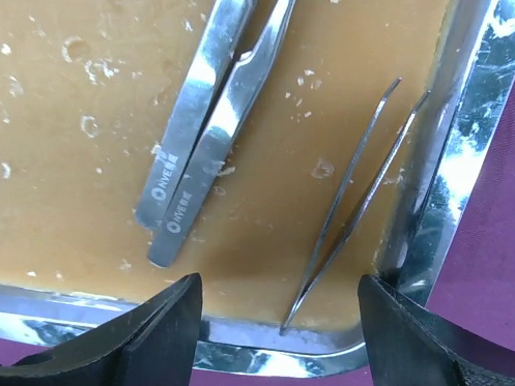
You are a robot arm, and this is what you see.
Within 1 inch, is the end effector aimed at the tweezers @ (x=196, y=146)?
nope

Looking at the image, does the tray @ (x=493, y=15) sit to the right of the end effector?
yep

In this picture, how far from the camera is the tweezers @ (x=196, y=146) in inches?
roughly 4.9 inches

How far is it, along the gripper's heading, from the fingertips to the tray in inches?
roughly 0.9 inches

